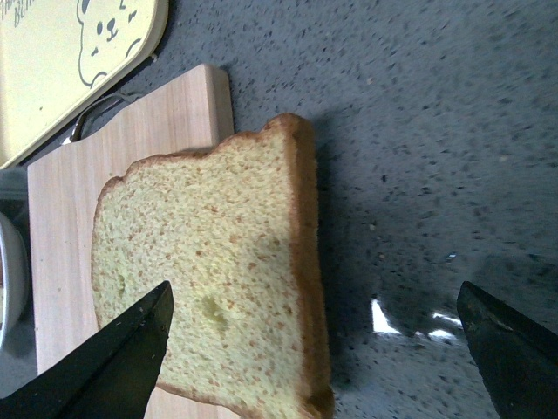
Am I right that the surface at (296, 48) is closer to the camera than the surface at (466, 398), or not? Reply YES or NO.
NO
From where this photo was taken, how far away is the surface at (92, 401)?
2.5 inches
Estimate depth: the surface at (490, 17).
4.2 inches
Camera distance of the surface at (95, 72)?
9.9 inches
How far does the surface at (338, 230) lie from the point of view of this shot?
5.4 inches
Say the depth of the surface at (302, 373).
4.6 inches
